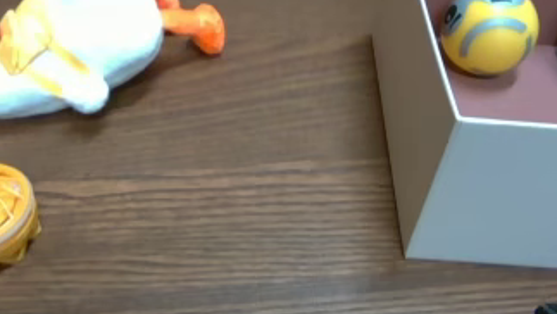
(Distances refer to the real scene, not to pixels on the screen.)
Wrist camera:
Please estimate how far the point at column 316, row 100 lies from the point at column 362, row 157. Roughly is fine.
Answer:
2 inches
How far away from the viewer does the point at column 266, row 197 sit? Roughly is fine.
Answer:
12 inches
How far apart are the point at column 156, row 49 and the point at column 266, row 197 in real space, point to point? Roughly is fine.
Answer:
4 inches
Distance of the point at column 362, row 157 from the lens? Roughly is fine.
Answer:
13 inches
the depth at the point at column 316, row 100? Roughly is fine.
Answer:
14 inches
